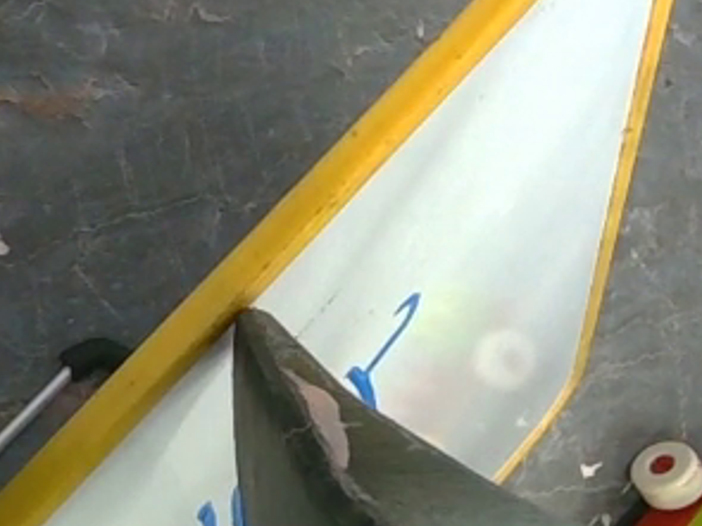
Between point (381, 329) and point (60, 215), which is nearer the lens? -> point (381, 329)
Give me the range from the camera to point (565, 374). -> ~383 millimetres
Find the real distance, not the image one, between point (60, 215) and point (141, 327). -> ~49 millimetres
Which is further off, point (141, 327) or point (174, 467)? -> point (141, 327)
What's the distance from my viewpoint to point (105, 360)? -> ~348 millimetres
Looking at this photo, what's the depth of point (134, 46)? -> ~341 millimetres
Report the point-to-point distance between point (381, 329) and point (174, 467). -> ~57 millimetres
